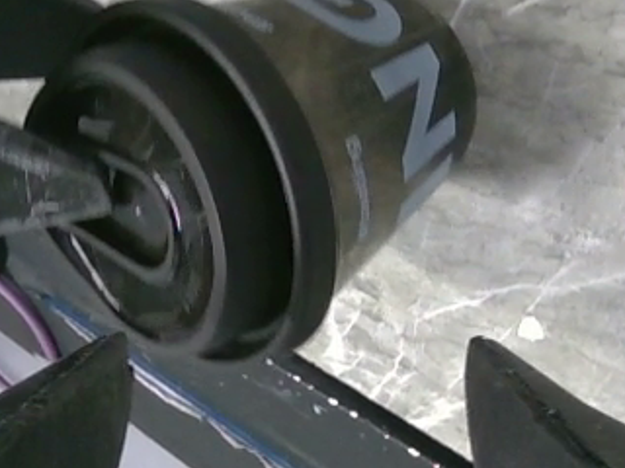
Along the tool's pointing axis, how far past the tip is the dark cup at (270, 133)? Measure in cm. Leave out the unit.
3.1
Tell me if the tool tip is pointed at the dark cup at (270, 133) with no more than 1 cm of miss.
nope
